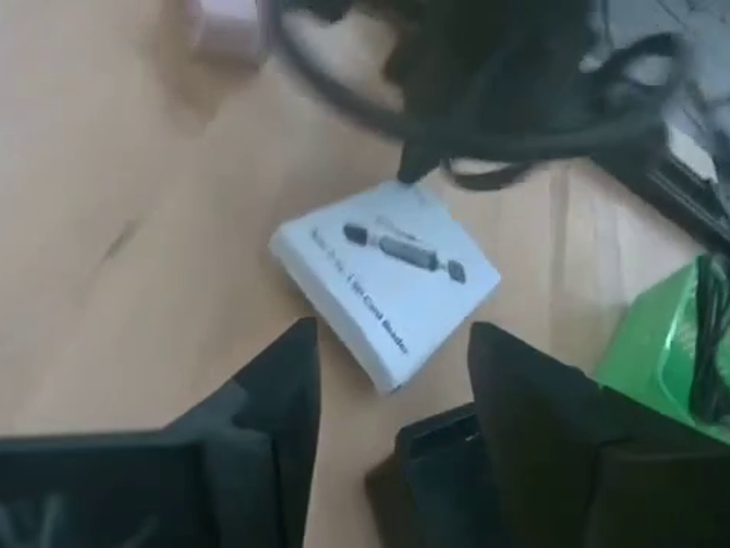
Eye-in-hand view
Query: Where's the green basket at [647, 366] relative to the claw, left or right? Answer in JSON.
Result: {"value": "right"}
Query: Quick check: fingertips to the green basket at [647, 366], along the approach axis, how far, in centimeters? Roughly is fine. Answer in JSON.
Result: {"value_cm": 14}
